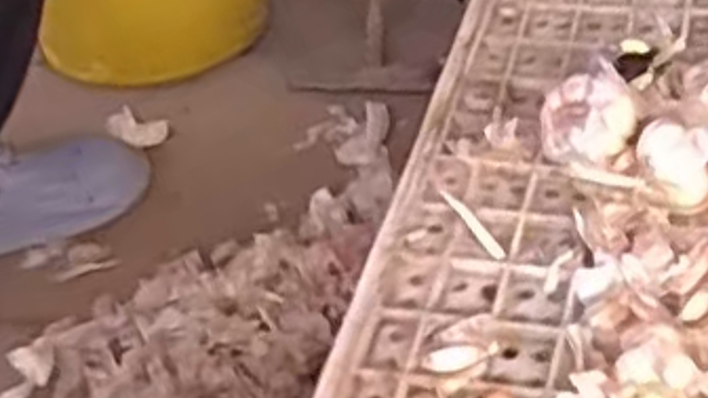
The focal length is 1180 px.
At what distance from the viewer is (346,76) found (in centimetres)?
129.3

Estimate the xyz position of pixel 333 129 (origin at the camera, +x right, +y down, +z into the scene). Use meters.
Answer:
(-0.021, -0.074, 1.254)

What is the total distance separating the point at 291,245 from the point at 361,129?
0.936ft

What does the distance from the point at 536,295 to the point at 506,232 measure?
0.05 metres

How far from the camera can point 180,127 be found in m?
1.33

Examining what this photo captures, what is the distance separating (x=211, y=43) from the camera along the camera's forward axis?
1.50 m

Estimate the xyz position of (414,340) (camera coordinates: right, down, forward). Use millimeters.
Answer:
(34, 77, 663)

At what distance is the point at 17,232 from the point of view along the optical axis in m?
1.19

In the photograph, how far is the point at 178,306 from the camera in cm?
106.3

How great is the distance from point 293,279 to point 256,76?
1.358 ft

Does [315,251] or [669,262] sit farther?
[315,251]

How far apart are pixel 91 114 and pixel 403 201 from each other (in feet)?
2.19

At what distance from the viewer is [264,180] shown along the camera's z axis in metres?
1.22

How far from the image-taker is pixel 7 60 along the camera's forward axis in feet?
3.68

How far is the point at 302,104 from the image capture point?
130.3 cm

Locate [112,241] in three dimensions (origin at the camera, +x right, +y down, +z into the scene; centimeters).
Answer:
(-23.8, 4.0, 120.6)

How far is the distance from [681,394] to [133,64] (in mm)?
1023

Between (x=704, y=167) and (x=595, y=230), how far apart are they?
0.236 feet

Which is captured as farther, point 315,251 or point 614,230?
point 315,251

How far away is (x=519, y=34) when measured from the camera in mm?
849
